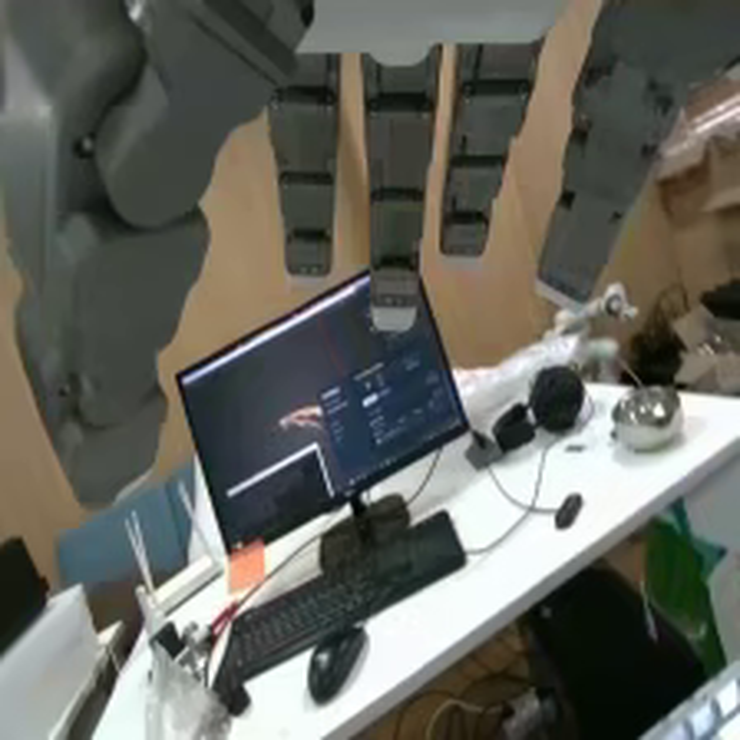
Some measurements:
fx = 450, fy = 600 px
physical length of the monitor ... 0.538 meters
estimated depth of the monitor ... 0.958 meters
